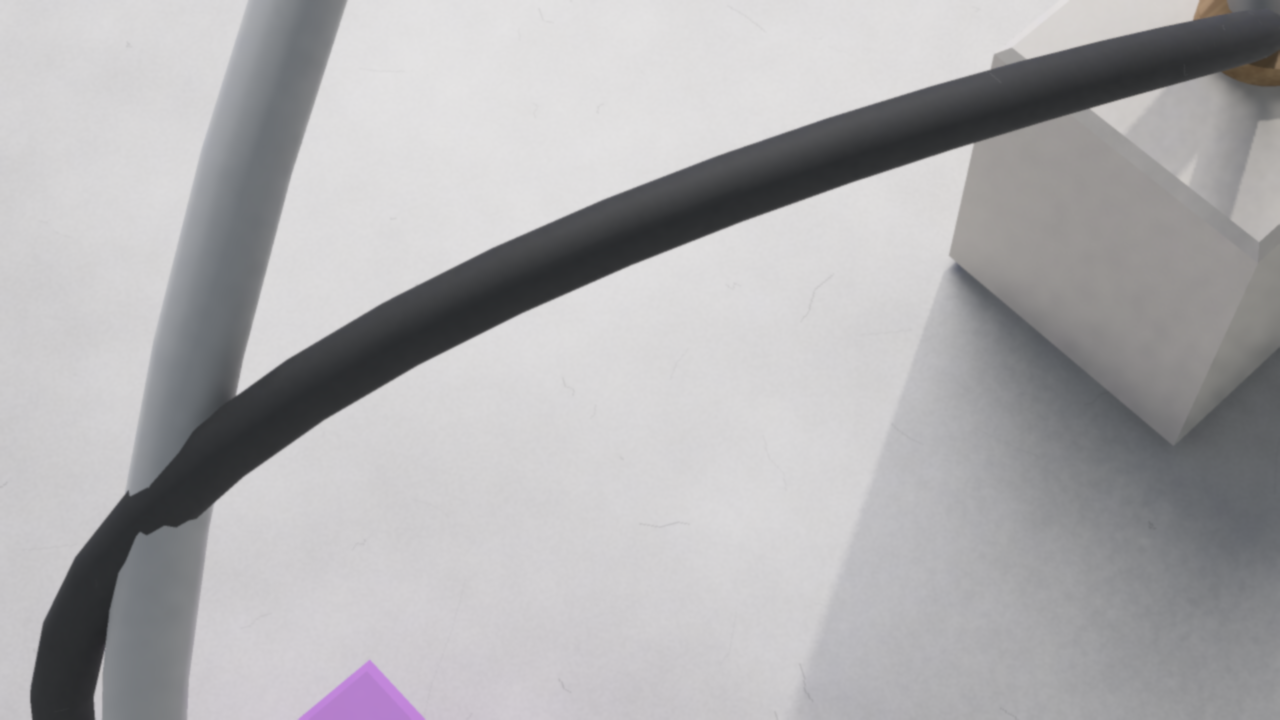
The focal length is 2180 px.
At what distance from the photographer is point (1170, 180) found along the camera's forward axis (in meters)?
0.364

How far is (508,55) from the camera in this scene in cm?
46.4

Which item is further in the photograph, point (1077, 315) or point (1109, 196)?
point (1077, 315)

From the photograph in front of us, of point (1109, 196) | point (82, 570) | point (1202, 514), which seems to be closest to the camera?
point (82, 570)

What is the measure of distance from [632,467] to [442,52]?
4.20 inches

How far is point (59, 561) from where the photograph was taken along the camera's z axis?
1.335 feet

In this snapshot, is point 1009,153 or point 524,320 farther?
point 524,320

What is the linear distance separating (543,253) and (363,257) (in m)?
0.208

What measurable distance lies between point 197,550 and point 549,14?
0.786 feet

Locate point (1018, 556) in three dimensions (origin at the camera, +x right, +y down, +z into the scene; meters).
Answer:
(0.071, 0.037, 0.407)

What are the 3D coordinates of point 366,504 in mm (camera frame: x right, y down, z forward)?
(-52, 27, 412)

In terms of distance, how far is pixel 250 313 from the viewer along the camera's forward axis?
0.799 ft

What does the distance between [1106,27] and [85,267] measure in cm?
20.6

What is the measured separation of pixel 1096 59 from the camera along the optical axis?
27.1 centimetres

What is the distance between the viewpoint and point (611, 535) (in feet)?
1.342

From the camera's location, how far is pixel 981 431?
0.419 meters

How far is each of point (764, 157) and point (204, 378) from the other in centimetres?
6.7

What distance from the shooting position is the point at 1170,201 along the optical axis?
0.366 meters

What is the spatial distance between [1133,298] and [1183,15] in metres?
0.051

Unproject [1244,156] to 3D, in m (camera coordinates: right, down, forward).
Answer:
(0.101, -0.034, 0.365)

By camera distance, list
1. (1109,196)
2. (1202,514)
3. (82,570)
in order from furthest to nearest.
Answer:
1. (1202,514)
2. (1109,196)
3. (82,570)

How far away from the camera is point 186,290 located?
9.45 inches

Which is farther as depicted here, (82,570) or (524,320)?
(524,320)
